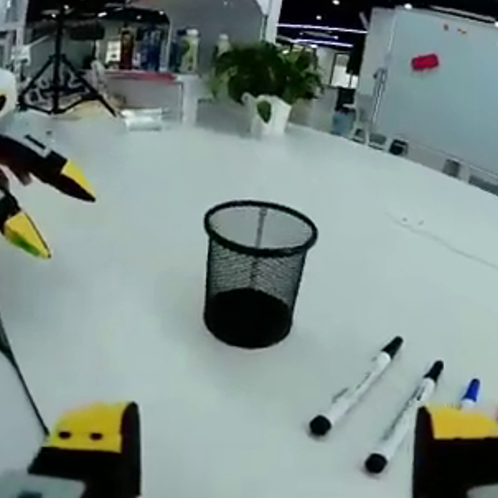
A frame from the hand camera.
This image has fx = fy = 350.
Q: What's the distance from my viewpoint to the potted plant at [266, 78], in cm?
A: 91.1 cm
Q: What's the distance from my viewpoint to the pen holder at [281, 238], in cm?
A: 28.8 cm
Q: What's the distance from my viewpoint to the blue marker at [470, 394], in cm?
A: 23.5 cm
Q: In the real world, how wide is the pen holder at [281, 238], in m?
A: 0.071 m
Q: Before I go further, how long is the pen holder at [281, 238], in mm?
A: 122 mm
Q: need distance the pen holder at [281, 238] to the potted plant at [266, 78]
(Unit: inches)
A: 30.7 in
